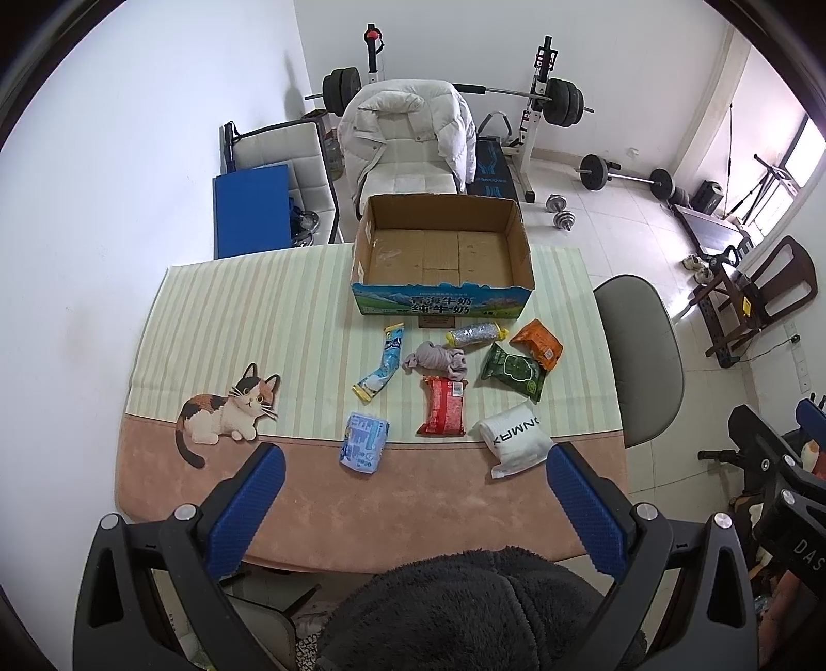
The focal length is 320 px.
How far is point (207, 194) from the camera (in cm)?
85.7
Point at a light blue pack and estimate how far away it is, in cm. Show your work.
Location: (365, 434)
Edge pixels: (344, 437), (382, 449)
Apparent size = sqrt((382 - 344)^2 + (449 - 437)^2) = 40 px
Real size ≈ 6.7 cm
Depth = focal length * real size / apparent size = 320 * 6.7 / 40 = 53.6 cm
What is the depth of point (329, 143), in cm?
169.2
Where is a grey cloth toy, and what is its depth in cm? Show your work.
Location: (434, 357)
Edge pixels: (412, 353), (467, 367)
Apparent size = sqrt((467 - 412)^2 + (367 - 353)^2) = 57 px
Real size ≈ 10.1 cm
Depth = focal length * real size / apparent size = 320 * 10.1 / 57 = 56.7 cm
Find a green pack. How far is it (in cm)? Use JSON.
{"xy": [523, 373], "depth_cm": 55.4}
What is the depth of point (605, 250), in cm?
161.5
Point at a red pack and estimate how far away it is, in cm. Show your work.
Location: (445, 395)
Edge pixels: (441, 434), (443, 378)
Apparent size = sqrt((443 - 441)^2 + (434 - 378)^2) = 56 px
Real size ≈ 9.8 cm
Depth = focal length * real size / apparent size = 320 * 9.8 / 56 = 56.0 cm
